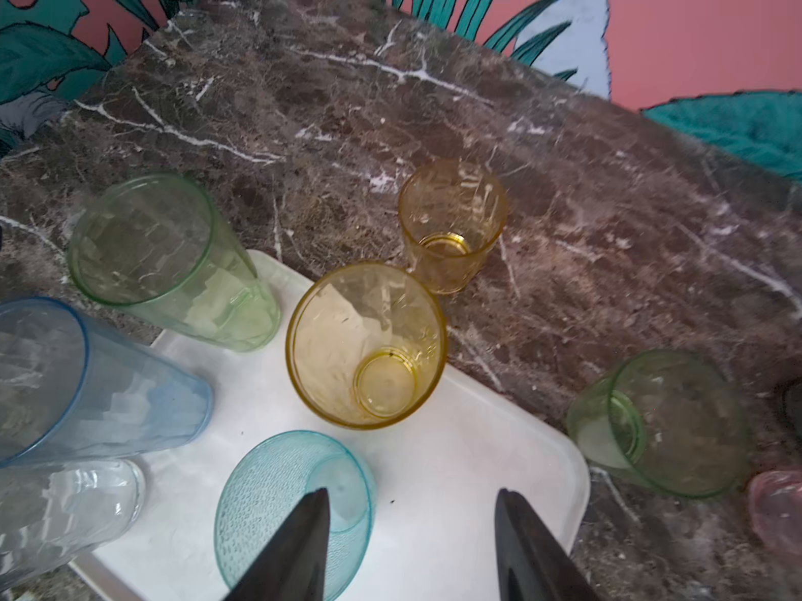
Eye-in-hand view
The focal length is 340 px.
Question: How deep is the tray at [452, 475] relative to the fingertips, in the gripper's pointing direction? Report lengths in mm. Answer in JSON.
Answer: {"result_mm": 135}

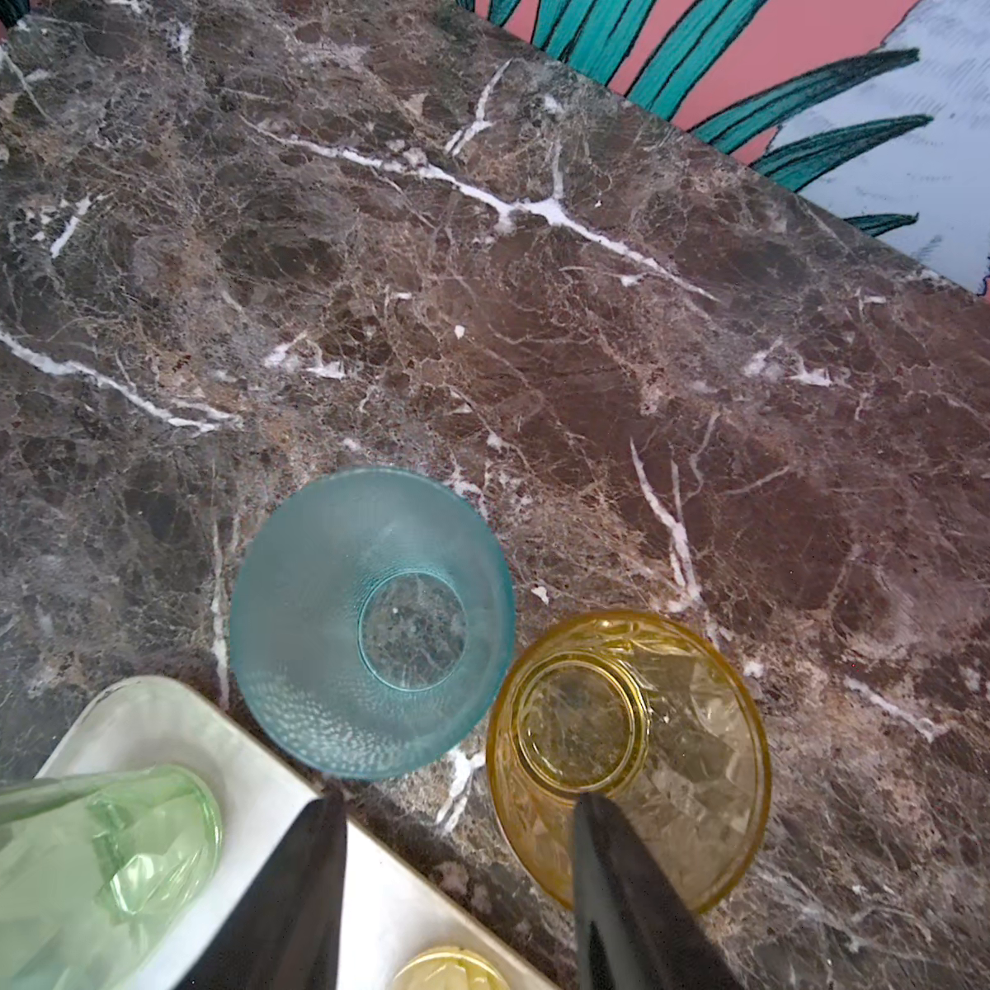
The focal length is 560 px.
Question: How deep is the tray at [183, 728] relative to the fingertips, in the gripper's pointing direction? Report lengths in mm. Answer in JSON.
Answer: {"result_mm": 126}

